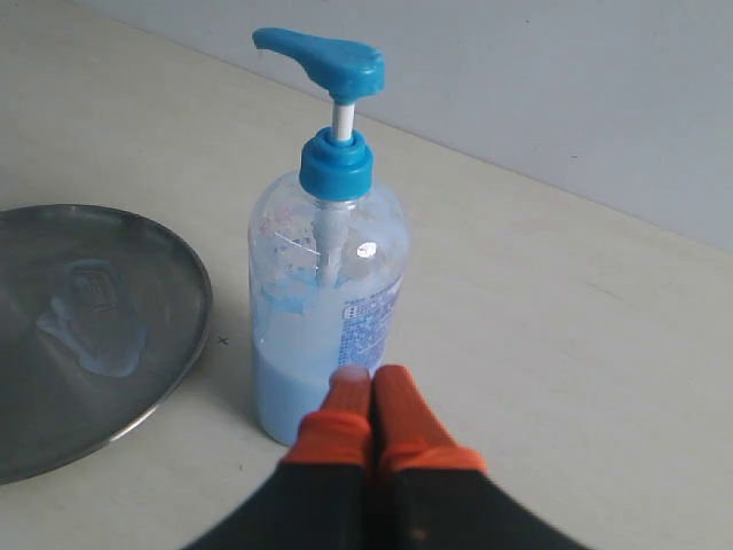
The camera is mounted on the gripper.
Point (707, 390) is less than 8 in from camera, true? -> No
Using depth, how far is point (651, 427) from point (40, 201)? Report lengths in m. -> 0.552 m
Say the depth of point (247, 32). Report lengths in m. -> 0.723 m
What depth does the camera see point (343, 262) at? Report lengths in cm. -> 27.1 cm
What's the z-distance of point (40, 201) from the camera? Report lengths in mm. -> 529 mm
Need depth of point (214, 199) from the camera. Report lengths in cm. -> 55.6 cm
